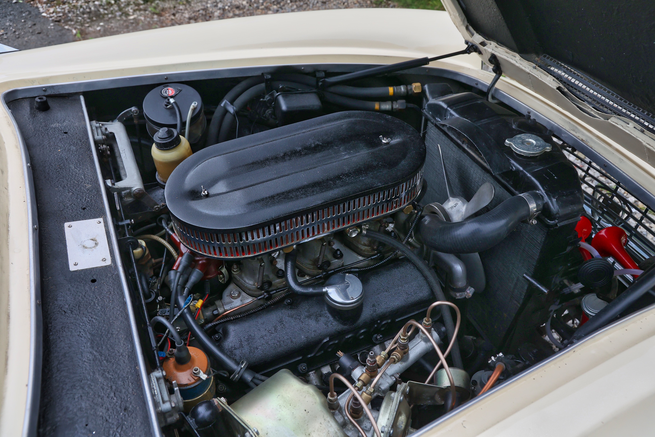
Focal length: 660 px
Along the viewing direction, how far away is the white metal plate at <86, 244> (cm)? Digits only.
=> 108.2
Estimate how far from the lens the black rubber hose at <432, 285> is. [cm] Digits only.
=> 123.6
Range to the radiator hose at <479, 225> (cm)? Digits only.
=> 111.8
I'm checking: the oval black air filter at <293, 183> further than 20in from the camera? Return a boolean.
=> True
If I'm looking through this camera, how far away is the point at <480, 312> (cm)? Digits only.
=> 136.0
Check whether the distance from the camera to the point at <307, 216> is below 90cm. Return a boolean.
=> False
